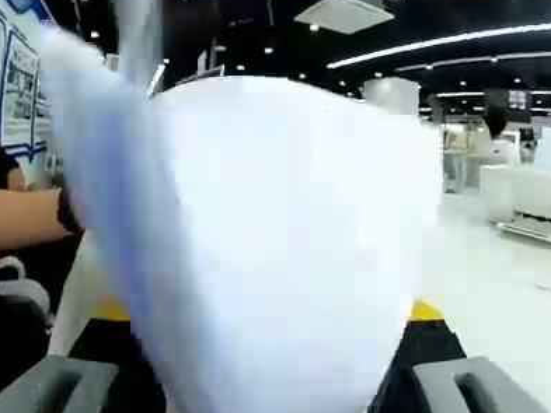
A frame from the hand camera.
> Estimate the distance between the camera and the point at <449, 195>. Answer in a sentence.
The point at <449, 195> sits about 1.02 m away.
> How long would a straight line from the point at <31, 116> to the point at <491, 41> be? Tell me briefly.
Somewhere around 6.57 m.
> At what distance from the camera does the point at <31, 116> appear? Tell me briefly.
About 2.39 m from the camera.
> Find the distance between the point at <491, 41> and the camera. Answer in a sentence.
I'd estimate 3.24 m.
